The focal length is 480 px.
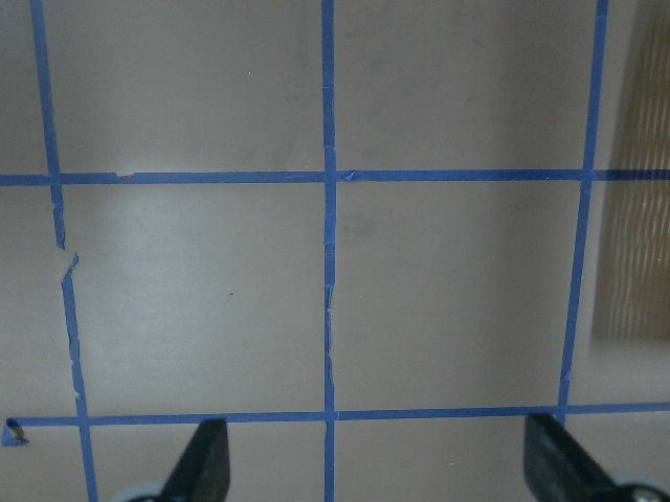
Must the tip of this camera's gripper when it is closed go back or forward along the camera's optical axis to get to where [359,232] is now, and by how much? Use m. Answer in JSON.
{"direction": "forward", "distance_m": 0.291}

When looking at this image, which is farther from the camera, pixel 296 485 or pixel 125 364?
pixel 296 485

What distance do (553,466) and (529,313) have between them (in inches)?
14.61

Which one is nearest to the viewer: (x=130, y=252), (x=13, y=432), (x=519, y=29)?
(x=519, y=29)

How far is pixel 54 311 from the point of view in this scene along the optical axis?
45.4 cm

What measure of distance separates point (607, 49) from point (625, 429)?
380 millimetres

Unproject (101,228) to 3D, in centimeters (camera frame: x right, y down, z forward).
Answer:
(-21.9, -1.8, 44.0)

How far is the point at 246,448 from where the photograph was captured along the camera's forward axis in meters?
0.494

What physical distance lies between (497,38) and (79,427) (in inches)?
21.28

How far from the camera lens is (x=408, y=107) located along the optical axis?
1.402ft

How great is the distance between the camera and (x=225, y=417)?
485 millimetres

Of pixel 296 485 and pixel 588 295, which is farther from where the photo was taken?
pixel 296 485

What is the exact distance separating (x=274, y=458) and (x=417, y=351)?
0.184 metres

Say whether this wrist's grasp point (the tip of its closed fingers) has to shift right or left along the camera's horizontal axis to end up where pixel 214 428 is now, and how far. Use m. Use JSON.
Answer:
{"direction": "left", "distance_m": 0.047}

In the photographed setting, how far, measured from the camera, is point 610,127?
1.436 ft

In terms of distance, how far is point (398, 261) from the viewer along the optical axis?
0.458 metres

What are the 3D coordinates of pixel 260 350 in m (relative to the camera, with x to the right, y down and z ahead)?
(-0.079, 0.101, 0.471)

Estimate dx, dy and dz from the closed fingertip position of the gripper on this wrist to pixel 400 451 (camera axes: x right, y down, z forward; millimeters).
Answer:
(50, 151, 341)

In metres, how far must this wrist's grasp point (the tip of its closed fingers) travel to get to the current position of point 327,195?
0.303

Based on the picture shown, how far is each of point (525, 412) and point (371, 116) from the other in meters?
0.336

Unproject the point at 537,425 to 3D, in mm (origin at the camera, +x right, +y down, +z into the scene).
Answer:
(56, 50, 137)

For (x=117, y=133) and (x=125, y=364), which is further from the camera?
(x=125, y=364)

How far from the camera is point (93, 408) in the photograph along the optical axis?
47.7 centimetres

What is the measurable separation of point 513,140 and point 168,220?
1.055ft

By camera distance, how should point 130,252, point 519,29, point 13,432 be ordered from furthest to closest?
point 13,432 > point 130,252 > point 519,29

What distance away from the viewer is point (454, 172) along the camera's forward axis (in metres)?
0.441

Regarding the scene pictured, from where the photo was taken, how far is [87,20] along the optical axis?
1.318 ft
